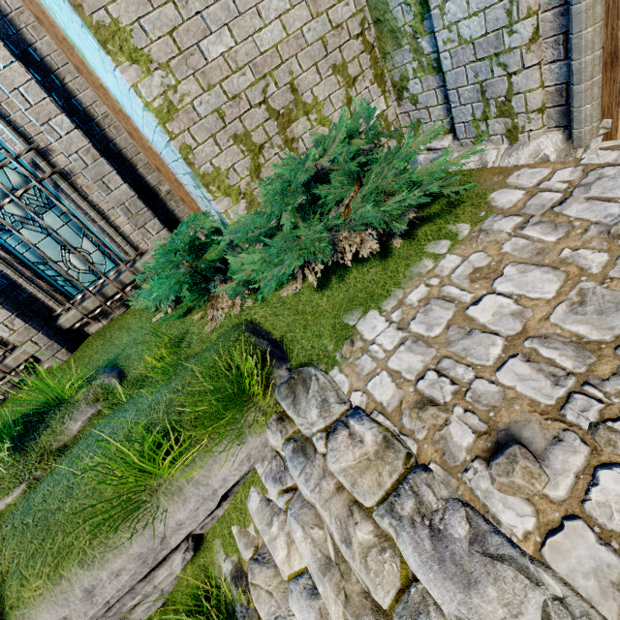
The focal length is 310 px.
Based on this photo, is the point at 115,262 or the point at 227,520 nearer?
the point at 227,520

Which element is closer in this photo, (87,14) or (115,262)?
(87,14)

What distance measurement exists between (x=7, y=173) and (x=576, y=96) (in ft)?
25.6

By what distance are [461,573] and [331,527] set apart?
92 centimetres

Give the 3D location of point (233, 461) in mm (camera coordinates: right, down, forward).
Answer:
(-709, 1413, 2889)

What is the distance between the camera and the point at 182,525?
2926mm

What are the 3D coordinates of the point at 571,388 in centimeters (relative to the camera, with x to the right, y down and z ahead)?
(153, 46, 181)

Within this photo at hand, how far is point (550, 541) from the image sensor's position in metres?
1.51

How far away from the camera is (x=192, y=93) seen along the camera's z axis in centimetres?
344

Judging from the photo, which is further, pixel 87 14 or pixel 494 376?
pixel 87 14

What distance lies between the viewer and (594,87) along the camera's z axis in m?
2.56

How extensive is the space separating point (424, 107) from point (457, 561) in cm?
483

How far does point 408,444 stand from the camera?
221 centimetres

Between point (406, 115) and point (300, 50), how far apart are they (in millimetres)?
1717

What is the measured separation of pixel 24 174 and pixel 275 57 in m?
4.82

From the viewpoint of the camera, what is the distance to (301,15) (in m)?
3.63

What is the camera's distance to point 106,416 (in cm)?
417

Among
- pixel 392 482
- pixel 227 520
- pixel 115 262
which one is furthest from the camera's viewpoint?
pixel 115 262

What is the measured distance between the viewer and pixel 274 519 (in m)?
2.89

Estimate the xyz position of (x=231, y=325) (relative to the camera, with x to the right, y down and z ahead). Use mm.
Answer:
(-1114, 226, 4375)

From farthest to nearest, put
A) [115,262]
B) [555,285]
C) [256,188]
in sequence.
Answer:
1. [115,262]
2. [256,188]
3. [555,285]

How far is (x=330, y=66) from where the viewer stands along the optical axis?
3965mm

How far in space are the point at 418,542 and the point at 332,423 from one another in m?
1.04
